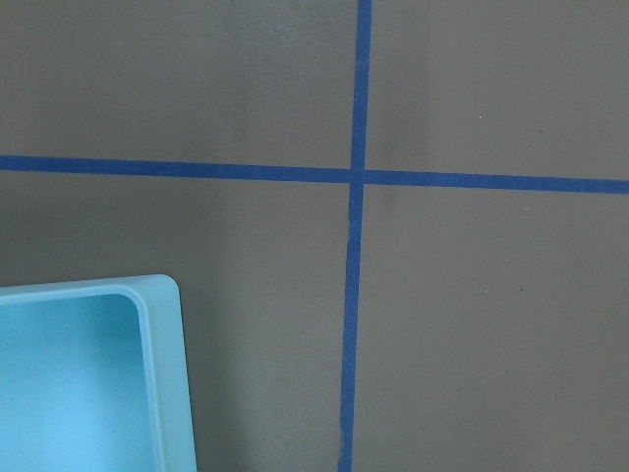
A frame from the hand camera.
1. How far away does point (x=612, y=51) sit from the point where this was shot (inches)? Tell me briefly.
Measured from the camera, point (x=612, y=51) is 13.0 inches away.
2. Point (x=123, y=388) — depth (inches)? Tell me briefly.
Measured from the camera, point (x=123, y=388) is 12.5 inches away.
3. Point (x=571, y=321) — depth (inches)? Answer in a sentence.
In this image, the depth of point (x=571, y=321) is roughly 13.4 inches.
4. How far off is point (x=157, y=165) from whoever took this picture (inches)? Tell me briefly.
Along the camera's viewing axis, point (x=157, y=165) is 12.4 inches out.
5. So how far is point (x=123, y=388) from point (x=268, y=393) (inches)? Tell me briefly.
Between point (x=123, y=388) and point (x=268, y=393), the distance is 4.0 inches.
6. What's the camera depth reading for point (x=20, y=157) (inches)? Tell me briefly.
The photo places point (x=20, y=157) at a depth of 12.1 inches.
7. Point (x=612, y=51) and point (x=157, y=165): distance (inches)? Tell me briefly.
The 3D distance between point (x=612, y=51) and point (x=157, y=165) comes to 13.4 inches.
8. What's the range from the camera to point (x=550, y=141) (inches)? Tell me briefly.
The depth of point (x=550, y=141) is 13.1 inches.
